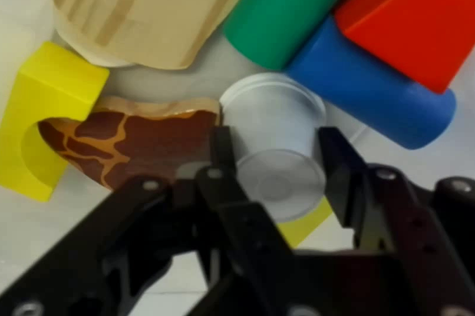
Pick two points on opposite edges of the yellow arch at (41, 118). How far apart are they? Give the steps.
Real span ≈ 6.5 cm
Edge pixels: (8, 188), (72, 53)
Apparent span = √((72 − 8)² + (188 − 53)²) = 149 px
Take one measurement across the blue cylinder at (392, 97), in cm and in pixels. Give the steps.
Real span ≈ 6.2 cm
Edge pixels: (305, 44), (445, 129)
Apparent span = √((445 − 305)² + (129 − 44)²) = 164 px
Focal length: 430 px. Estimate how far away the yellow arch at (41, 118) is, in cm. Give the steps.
Depth = focal length × real span / apparent span = 430 × 6.5 / 149 = 18.8 cm
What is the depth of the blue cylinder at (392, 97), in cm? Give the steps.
Depth = focal length × real span / apparent span = 430 × 6.2 / 164 = 16.3 cm
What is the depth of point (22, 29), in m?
0.183
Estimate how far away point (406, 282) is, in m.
0.080
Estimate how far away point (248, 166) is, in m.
0.151
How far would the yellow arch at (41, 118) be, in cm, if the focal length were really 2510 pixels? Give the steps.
Depth = focal length × real span / apparent span = 2510 × 6.5 / 149 = 109.5 cm
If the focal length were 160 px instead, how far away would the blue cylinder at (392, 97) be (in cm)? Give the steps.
Depth = focal length × real span / apparent span = 160 × 6.2 / 164 = 6.0 cm
